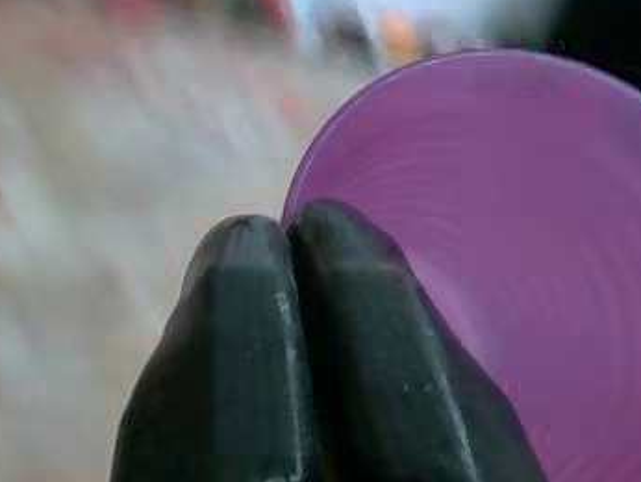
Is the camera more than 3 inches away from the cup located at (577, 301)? Yes
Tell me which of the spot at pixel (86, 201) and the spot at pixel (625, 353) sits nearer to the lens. spot at pixel (625, 353)
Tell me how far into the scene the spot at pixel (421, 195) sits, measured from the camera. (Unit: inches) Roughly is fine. 6
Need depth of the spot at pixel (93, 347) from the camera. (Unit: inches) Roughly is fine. 11
